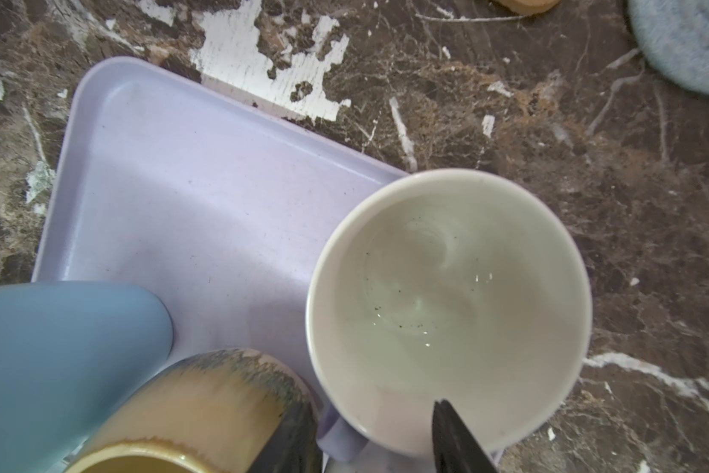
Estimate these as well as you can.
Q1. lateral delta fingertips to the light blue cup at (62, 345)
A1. The off-center distance of the light blue cup at (62, 345) from the gripper centerline is 12.9 cm left.

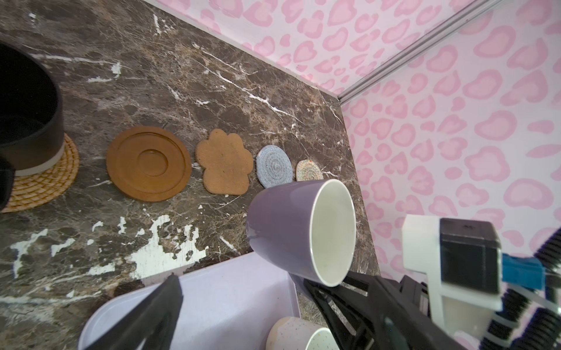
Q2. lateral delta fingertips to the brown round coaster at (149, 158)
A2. The off-center distance of the brown round coaster at (149, 158) from the gripper centerline is 18.1 cm left.

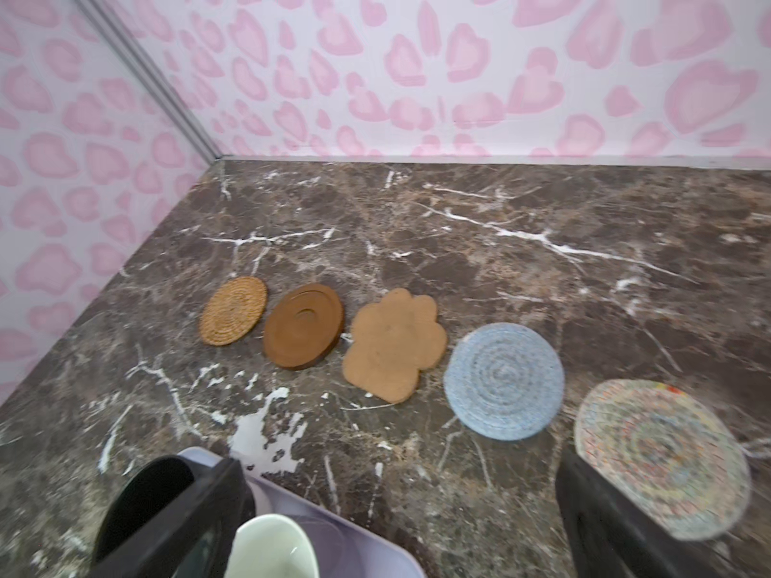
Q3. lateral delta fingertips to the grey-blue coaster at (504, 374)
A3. The off-center distance of the grey-blue coaster at (504, 374) from the gripper centerline is 10.5 cm right.

